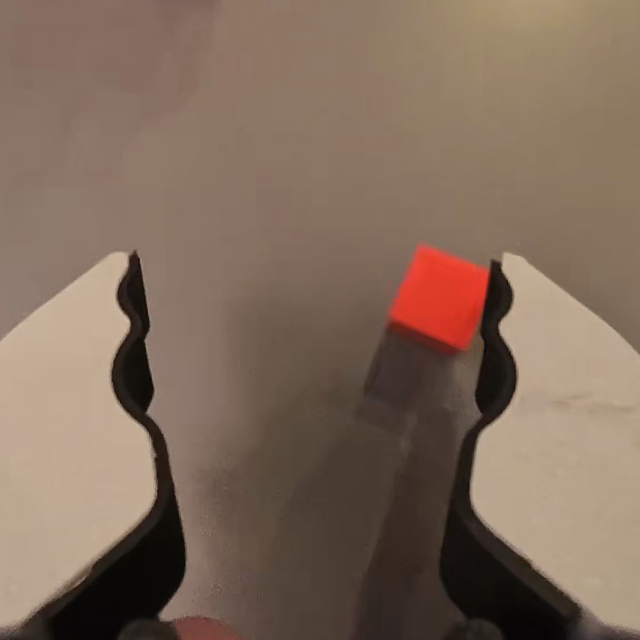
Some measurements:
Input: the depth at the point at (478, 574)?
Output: Around 2.8 inches
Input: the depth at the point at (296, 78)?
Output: Around 7.2 inches
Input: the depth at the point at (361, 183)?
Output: Around 7.0 inches
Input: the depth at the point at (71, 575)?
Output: Around 2.5 inches
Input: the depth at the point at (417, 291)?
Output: Around 5.9 inches
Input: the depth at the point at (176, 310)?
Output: Around 6.8 inches
